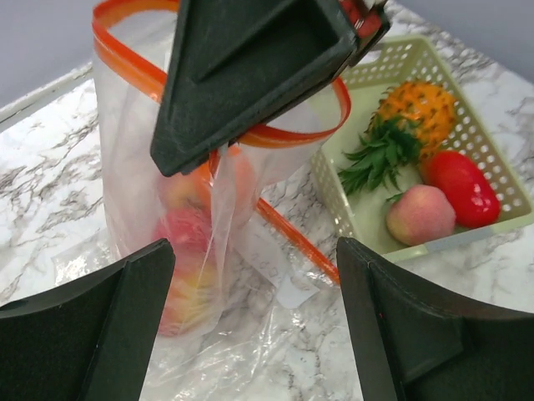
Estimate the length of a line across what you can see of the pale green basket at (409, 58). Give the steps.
Physical size ≈ 22.0 cm
Edges: (331, 214), (478, 118)
Apparent size = √((478 - 331)² + (214 - 118)²) = 176 px
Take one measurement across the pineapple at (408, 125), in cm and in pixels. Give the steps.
Physical size ≈ 15.0 cm
Edges: (367, 188), (435, 85)
Apparent size = √((435 - 367)² + (188 - 85)²) = 123 px
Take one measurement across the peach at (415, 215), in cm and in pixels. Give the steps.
Physical size ≈ 7.3 cm
Edges: (386, 224), (450, 205)
Apparent size = √((450 - 386)² + (224 - 205)²) = 67 px
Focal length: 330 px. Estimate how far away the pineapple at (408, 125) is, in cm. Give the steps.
Depth = focal length · physical size / apparent size = 330 · 15.0 / 123 = 40.2 cm
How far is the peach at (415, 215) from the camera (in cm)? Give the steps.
Depth = focal length · physical size / apparent size = 330 · 7.3 / 67 = 36.0 cm
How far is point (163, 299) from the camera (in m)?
0.133
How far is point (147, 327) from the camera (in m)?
0.116
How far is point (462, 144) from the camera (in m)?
0.429
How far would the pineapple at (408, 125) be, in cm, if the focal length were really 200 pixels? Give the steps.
Depth = focal length · physical size / apparent size = 200 · 15.0 / 123 = 24.4 cm
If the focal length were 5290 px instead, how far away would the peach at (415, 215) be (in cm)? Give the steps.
Depth = focal length · physical size / apparent size = 5290 · 7.3 / 67 = 576.4 cm
